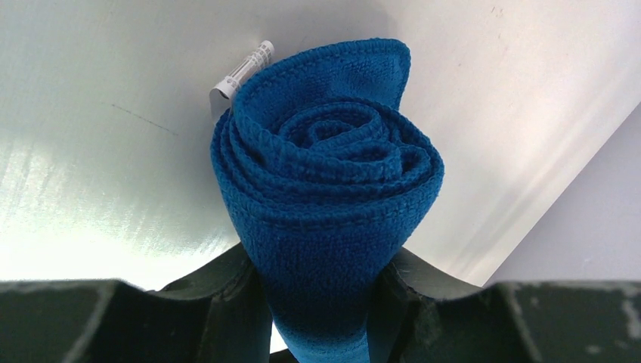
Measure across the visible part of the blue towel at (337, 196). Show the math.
Physical size ≈ 7.8 cm
Edges: (294, 55), (368, 297)
Apparent size = √((368 - 294)² + (297 - 55)²) = 253 px
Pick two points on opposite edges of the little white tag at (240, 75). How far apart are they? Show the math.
Physical size ≈ 2.9 cm
Edges: (211, 108), (271, 42)
Apparent size = √((271 - 211)² + (108 - 42)²) = 89 px
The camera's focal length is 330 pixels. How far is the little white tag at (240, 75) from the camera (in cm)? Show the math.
Depth = focal length × physical size / apparent size = 330 × 2.9 / 89 = 10.8 cm
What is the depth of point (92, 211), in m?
0.100
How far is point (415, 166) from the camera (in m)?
0.087
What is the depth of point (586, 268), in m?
0.624
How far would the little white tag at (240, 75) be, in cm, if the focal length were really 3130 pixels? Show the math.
Depth = focal length × physical size / apparent size = 3130 × 2.9 / 89 = 102.0 cm
